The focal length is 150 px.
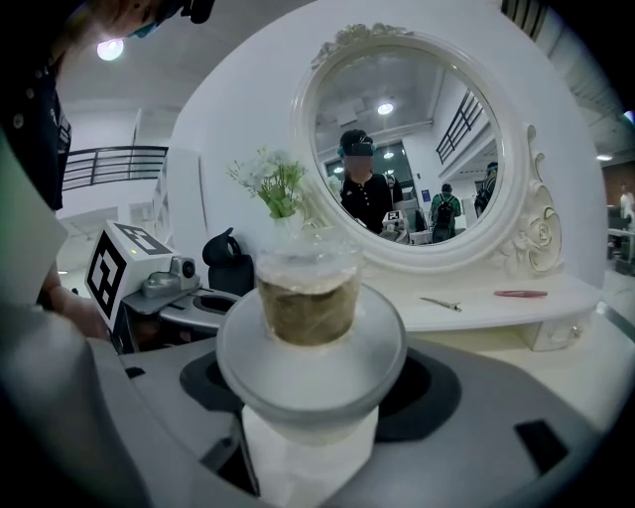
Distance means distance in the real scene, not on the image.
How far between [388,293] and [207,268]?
3.579ft

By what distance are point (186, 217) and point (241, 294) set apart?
74.0 centimetres

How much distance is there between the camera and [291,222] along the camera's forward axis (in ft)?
1.009

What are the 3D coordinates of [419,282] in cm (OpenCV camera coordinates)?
(20.8, 5.2, 27.1)

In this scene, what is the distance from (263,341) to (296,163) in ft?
1.013

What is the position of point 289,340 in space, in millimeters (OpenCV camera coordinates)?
(-15, 44, 71)

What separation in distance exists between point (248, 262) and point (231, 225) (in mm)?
321

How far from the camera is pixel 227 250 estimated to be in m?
0.570

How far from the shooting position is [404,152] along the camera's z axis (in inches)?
11.04

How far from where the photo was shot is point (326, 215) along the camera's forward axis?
333 millimetres

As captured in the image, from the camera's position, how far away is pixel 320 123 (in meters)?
0.333

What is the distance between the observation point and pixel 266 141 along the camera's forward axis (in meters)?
0.473

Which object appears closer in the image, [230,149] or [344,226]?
[344,226]

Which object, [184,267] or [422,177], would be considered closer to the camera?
[184,267]

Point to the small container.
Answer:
(310,297)

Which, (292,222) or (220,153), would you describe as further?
(220,153)

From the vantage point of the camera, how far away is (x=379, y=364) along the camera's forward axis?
61 millimetres

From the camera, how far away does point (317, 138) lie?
0.348 metres
